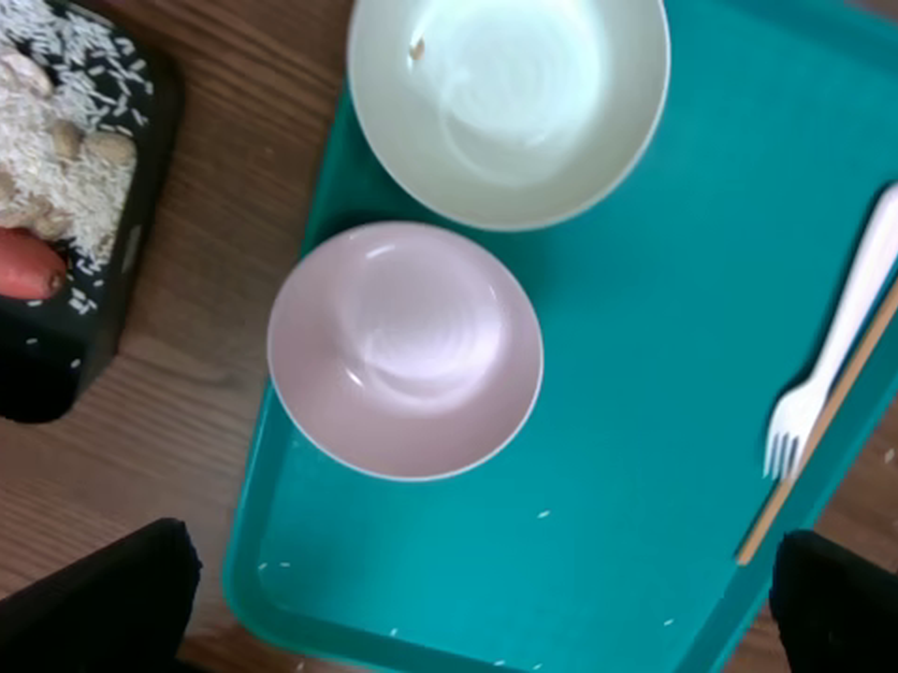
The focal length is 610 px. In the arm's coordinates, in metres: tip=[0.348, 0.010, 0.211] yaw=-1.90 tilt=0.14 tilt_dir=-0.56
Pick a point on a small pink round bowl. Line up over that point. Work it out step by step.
Small pink round bowl: pixel (403, 326)
Where the gripper would land: (472, 274)
Gap right in the image ~ -0.034 m
Gap up in the image ~ -0.030 m
Image right, in the arm's axes = (cos(yaw), sin(yaw)) = (cos(-1.90), sin(-1.90)) = (-0.323, -0.946)
Image up, in the arm's axes = (-sin(yaw), cos(yaw)) = (0.946, -0.323)
Move = gap right * image right + gap up * image up = -0.034 * (-0.323, -0.946) + (-0.030) * (0.946, -0.323) = (-0.017, 0.042) m
Goal = tip + move = (0.348, 0.010) + (-0.017, 0.042) = (0.331, 0.052) m
Length of the move = sqrt((-0.017)**2 + 0.042**2) = 0.045 m
Lined up before the move (within 0.02 m)? 0.045 >= 0.02, so no
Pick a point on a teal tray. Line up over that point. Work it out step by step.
Teal tray: pixel (416, 578)
Where the gripper would land: (472, 274)
Gap right in the image ~ -0.033 m
Gap up in the image ~ -0.188 m
Image right, in the arm's axes = (cos(yaw), sin(yaw)) = (cos(-1.90), sin(-1.90)) = (-0.323, -0.946)
Image up, in the arm's axes = (-sin(yaw), cos(yaw)) = (0.946, -0.323)
Move = gap right * image right + gap up * image up = -0.033 * (-0.323, -0.946) + (-0.188) * (0.946, -0.323) = (-0.167, 0.092) m
Goal = tip + move = (0.348, 0.010) + (-0.167, 0.092) = (0.181, 0.102) m
Length of the move = sqrt((-0.167)**2 + 0.092**2) = 0.191 m
Lined up before the move (within 0.02 m)? 0.191 >= 0.02, so no
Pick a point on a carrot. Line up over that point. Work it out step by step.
Carrot: pixel (0, 258)
Where the gripper would land: (472, 274)
Gap right in the image ~ -0.211 m
Gap up in the image ~ 0.008 m
Image right, in the arm's axes = (cos(yaw), sin(yaw)) = (cos(-1.90), sin(-1.90)) = (-0.323, -0.946)
Image up, in the arm's axes = (-sin(yaw), cos(yaw)) = (0.946, -0.323)
Move = gap right * image right + gap up * image up = -0.211 * (-0.323, -0.946) + 0.008 * (0.946, -0.323) = (0.076, 0.197) m
Goal = tip + move = (0.348, 0.010) + (0.076, 0.197) = (0.424, 0.207) m
Length of the move = sqrt(0.076**2 + 0.197**2) = 0.211 m
Lined up before the move (within 0.02 m)? 0.211 >= 0.02, so no
